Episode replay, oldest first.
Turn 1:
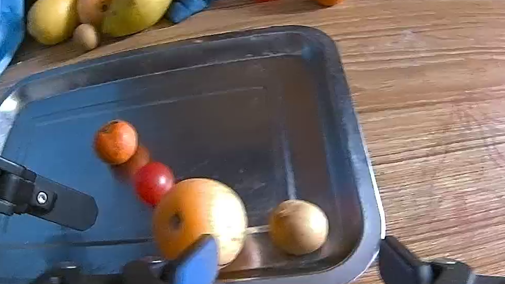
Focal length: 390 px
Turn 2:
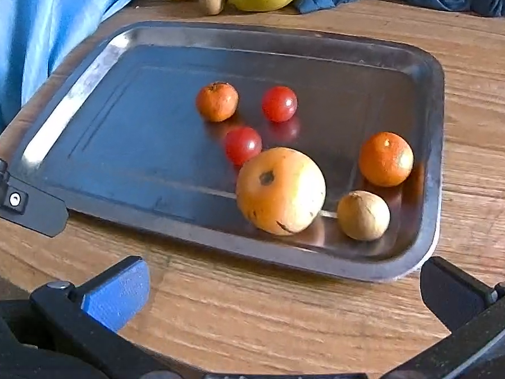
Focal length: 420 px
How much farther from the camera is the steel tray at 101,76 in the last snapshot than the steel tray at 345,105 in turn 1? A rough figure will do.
11 centimetres
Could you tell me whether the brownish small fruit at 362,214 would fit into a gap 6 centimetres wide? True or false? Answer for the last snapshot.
true
